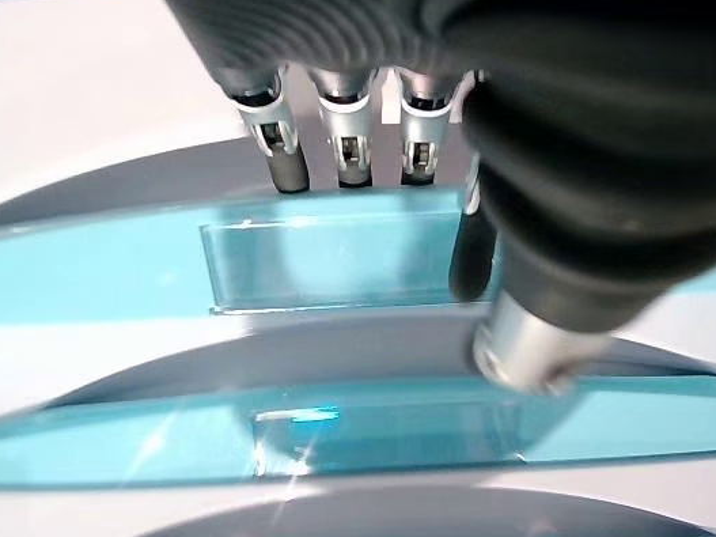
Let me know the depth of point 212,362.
It's roughly 15.4 cm from the lens.
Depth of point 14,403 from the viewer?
The camera is 16.1 cm from point 14,403.
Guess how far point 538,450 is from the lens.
Close to 13.9 cm.
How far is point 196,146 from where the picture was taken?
Around 16.8 cm.
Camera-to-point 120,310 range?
Roughly 15.7 cm.
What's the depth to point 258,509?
I'd estimate 14.6 cm.
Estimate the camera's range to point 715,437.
The depth is 13.6 cm.
